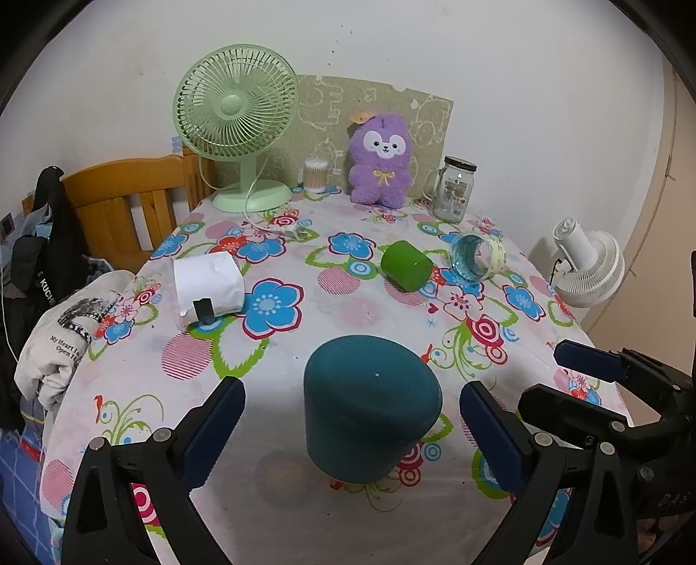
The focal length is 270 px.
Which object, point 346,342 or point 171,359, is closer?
point 346,342

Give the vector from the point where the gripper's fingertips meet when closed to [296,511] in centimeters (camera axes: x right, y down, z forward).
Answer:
(-3.7, 10.8, 1.0)

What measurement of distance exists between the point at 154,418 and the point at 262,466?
105 mm

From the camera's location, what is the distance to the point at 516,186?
0.629 m

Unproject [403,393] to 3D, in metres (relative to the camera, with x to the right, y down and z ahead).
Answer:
(0.022, 0.037, 0.105)

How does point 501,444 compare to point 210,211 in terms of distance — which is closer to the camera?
point 501,444

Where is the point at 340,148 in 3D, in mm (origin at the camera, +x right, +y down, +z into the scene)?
(-24, -368, 561)

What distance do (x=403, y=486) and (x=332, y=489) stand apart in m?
0.053

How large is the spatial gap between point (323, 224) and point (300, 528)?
437 mm

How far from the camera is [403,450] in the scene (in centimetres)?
10.8

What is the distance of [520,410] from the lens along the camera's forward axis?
95 millimetres

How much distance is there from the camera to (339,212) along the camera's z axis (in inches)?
19.87

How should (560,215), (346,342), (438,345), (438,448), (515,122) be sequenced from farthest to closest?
(560,215)
(515,122)
(438,345)
(438,448)
(346,342)

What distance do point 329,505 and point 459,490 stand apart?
101mm

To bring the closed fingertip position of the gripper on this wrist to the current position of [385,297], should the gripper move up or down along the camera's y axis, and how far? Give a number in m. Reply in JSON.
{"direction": "up", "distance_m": 0.042}

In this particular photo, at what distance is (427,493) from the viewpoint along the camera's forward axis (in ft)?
0.517

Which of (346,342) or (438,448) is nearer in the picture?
(346,342)

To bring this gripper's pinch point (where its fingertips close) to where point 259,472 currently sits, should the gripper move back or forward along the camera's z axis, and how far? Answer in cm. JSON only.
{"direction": "forward", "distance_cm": 2.8}

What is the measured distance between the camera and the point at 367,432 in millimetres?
97

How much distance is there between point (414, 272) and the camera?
1.028ft

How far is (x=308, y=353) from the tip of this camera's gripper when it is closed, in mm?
124

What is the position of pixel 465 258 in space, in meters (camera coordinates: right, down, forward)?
(0.181, -0.071, 0.390)

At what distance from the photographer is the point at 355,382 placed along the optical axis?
0.353ft

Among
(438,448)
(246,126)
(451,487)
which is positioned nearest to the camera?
(451,487)

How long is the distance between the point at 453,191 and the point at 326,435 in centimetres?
54.0

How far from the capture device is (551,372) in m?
0.256

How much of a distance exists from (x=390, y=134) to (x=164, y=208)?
23.73 inches
